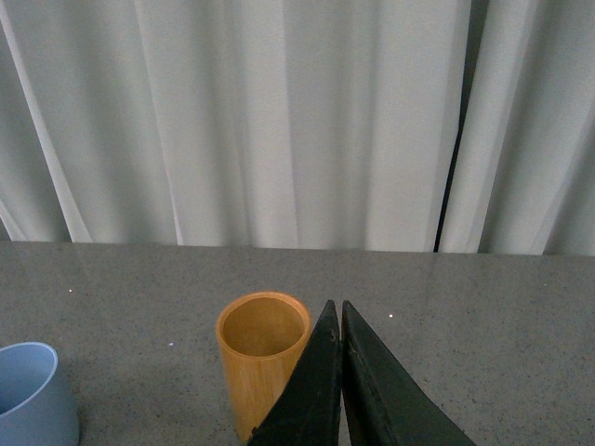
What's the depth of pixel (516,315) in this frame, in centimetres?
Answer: 50 cm
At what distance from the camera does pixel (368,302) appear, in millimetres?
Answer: 530 mm
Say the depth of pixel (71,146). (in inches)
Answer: 23 in
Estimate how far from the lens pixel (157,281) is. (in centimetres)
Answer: 58 cm
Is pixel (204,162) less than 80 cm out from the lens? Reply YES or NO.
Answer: YES
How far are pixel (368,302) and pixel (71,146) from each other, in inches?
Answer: 21 in
